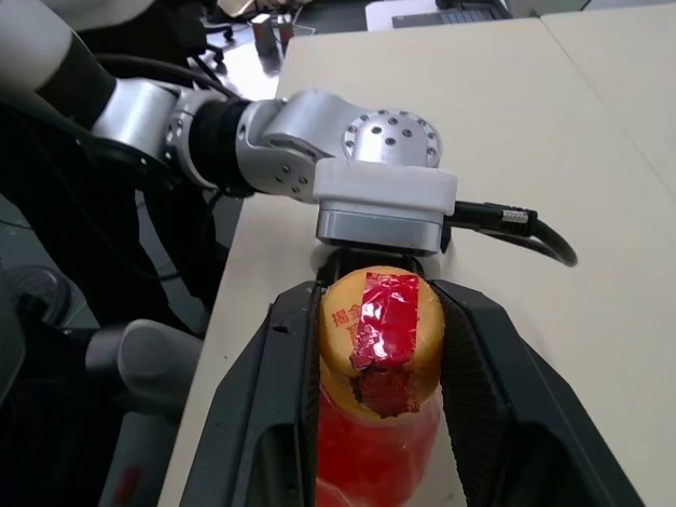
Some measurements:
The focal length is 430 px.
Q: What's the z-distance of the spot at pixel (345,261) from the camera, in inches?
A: The camera is separated from the spot at pixel (345,261) by 6.8 inches.
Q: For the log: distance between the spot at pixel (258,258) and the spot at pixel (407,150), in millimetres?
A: The spot at pixel (258,258) and the spot at pixel (407,150) sit about 195 millimetres from each other.
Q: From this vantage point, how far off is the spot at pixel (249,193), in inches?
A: The camera sees the spot at pixel (249,193) at a depth of 11.1 inches.
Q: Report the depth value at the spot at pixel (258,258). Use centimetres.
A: The distance from the camera to the spot at pixel (258,258) is 36.8 centimetres.
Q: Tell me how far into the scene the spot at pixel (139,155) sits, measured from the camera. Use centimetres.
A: In camera coordinates, the spot at pixel (139,155) has a depth of 25.6 centimetres.
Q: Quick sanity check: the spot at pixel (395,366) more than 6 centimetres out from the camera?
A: Yes
